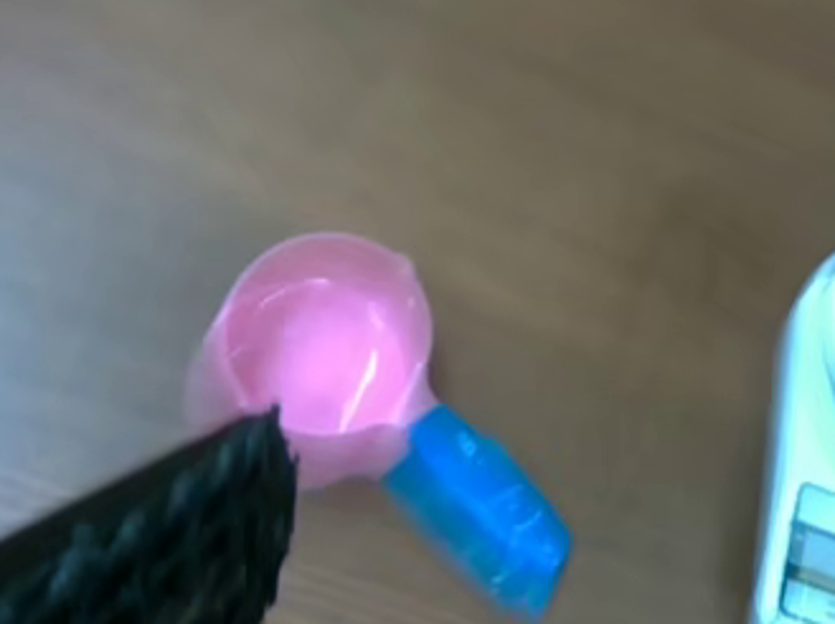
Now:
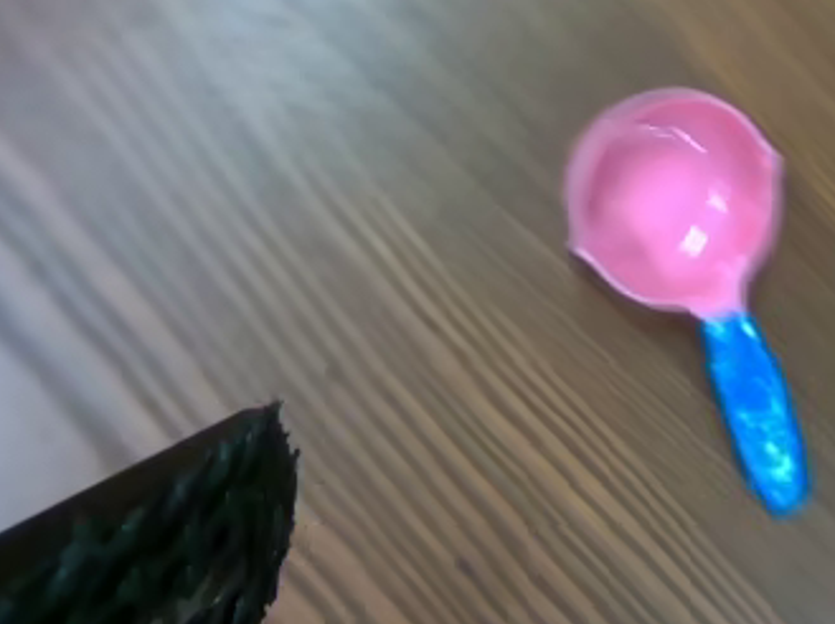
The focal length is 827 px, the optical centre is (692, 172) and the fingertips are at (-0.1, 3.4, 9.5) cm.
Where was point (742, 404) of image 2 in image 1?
[469, 488]
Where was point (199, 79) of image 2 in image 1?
out of view
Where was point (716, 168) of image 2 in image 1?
[362, 294]
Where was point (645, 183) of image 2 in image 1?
[306, 341]
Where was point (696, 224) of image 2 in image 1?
[372, 351]
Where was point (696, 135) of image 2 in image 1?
[330, 274]
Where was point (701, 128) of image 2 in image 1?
[327, 264]
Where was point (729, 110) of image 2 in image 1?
[343, 237]
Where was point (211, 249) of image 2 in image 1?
out of view
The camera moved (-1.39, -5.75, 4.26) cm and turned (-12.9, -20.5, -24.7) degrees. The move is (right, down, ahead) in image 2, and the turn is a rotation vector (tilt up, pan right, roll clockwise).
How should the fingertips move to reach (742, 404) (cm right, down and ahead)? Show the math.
Match in image 1: (469, 488)
Lens distortion: small
With the camera's turn undone = (469, 488) rotated by (12.9, 20.5, 24.7) degrees = (703, 233)
Parallax in y = 233 - 404 = -171 px
Pixels from centre = 233 - 172 = 61 px
Depth = (focal length · move down - pixels from centre · move ahead) / parallax = (827 · (-5.75) - 61 · 4.26) / (-171) = (-4755.25 - 259.86) / (-171) = -5015.11 / (-171) = 29.3 cm
Right of the camera = (x - centre x) · depth / focal length = (742 - 692) · 29.3 / 827 = 1.8 cm
Down from the camera = (y - centre y) · depth / focal length = (404 - 172) · 29.3 / 827 = 8.2 cm
Offset = (right, down, depth) - fingertips = (1.8, 8.2, 29.3) - (-0.1, 3.4, 9.5) = (1.9, 4.8, 19.8) cm
Is that point where the fingertips would close? no
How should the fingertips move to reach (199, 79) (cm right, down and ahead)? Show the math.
Match in image 1: out of view, so can't triangulate
Depth by eye ≈ 27.5 cm
Right of the camera ≈ -16.6 cm
Down from the camera ≈ -3.1 cm
Offset = (right, down, depth) - fingertips = (-16.6, -3.1, 27.5) - (-0.1, 3.4, 9.5) = (-16.5, -6.5, 18.0) cm
Is that point where the fingertips would close? no
